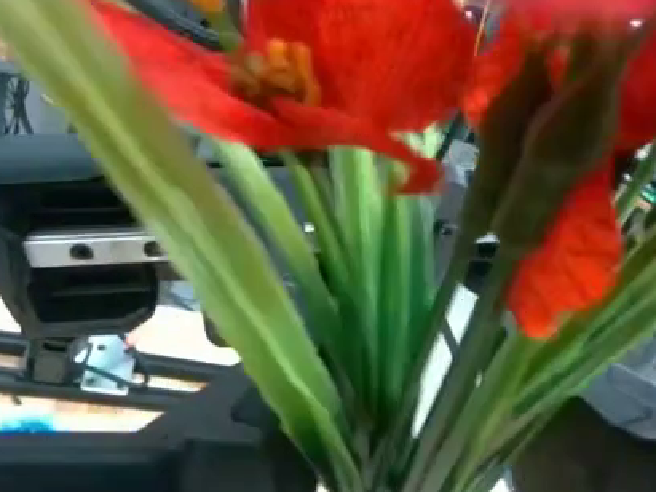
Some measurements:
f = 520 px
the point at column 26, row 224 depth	15 cm
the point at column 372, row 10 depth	6 cm
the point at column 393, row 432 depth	9 cm
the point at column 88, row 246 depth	16 cm
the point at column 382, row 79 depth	6 cm
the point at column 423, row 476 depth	8 cm
